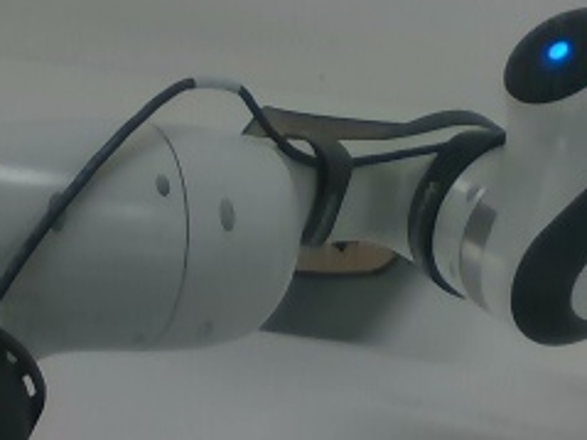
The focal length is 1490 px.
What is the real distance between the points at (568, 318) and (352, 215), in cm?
13.7
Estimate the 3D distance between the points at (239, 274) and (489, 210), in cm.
19.7
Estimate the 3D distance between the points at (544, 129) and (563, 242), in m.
0.060
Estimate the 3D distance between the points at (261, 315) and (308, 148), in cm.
15.5
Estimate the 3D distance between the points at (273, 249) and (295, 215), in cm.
2.7
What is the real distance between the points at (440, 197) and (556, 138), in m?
0.089
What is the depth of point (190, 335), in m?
0.680
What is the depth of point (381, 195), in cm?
86.7
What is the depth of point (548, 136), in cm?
78.6
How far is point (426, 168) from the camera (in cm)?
86.7
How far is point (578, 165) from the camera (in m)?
0.787
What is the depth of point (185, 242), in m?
0.662
